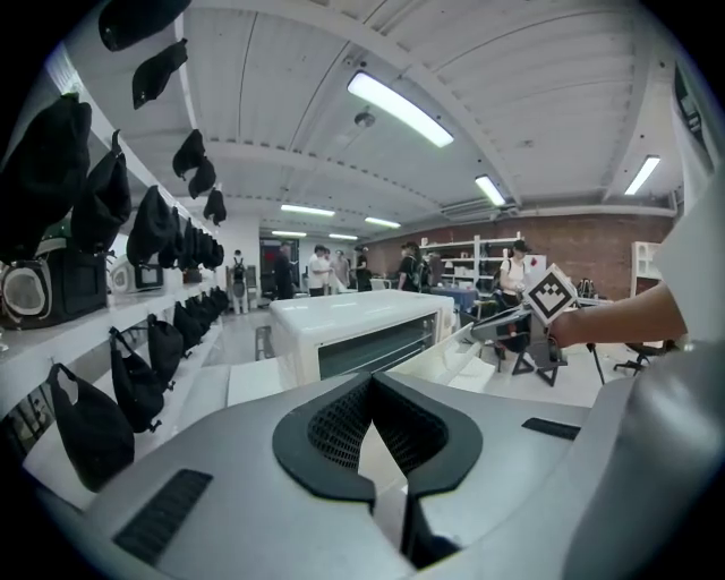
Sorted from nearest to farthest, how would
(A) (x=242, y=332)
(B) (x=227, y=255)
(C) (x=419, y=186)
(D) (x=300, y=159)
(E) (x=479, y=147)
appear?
(E) (x=479, y=147) < (D) (x=300, y=159) < (A) (x=242, y=332) < (C) (x=419, y=186) < (B) (x=227, y=255)

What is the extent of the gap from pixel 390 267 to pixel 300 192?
10.437 ft

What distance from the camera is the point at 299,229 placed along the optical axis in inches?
198.23

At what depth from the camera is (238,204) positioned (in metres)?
3.401

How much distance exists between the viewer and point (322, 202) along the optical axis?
405.0 centimetres

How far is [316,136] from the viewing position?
1.786 metres

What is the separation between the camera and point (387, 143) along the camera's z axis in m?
1.964

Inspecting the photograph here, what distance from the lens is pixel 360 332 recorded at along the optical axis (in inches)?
10.13

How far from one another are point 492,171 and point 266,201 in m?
4.816

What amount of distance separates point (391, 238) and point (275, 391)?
17.032 feet

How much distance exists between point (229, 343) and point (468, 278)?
17.134 feet

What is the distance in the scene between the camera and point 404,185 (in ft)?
10.440

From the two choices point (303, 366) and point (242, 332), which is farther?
point (242, 332)

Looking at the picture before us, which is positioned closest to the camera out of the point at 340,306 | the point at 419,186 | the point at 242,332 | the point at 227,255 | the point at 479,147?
the point at 340,306

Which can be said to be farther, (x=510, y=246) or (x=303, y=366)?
(x=510, y=246)

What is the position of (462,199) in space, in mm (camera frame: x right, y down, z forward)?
(2299, -2163, 3584)

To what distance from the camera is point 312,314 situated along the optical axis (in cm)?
29.5

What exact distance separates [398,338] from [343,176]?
308.3 centimetres

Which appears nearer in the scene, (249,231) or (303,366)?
(303,366)

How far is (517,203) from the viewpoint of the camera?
2.796m

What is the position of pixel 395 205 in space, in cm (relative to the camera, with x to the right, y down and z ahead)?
(74.2, -220.5, 424.1)

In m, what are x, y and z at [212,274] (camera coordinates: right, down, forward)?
(-1.480, -0.137, 1.307)

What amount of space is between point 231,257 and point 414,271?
182.51 inches
